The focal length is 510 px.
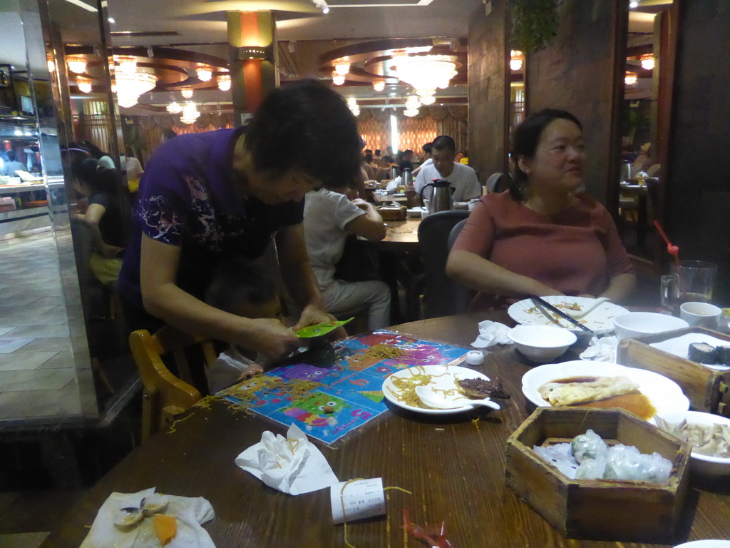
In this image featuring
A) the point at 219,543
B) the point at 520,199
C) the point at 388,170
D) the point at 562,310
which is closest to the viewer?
the point at 219,543

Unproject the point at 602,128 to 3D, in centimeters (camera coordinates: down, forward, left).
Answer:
(-93, 326, -152)

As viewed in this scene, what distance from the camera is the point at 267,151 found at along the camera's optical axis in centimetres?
137

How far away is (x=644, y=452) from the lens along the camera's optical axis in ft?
2.57

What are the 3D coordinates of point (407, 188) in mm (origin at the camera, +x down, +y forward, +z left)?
(-1223, 7258, -604)

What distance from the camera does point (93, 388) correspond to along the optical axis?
2.23m

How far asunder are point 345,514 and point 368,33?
7864mm

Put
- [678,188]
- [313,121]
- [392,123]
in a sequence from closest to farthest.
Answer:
[313,121], [678,188], [392,123]

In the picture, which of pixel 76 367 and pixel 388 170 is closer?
pixel 76 367

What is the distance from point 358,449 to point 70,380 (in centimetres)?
311

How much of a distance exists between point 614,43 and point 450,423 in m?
2.95

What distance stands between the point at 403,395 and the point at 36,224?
30.3ft

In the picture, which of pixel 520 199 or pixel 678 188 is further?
pixel 678 188

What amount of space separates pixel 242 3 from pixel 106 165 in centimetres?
472

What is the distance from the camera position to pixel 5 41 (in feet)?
6.76

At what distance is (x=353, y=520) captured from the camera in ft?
2.42

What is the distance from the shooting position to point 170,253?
4.64 ft

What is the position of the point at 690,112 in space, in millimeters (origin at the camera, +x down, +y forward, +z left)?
(-768, 2424, -1547)

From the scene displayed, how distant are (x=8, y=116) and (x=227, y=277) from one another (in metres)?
1.30

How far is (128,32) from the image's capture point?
279 inches

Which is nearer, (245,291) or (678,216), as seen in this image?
(245,291)

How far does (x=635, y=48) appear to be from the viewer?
2953 millimetres

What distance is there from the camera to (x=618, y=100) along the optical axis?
3088 mm
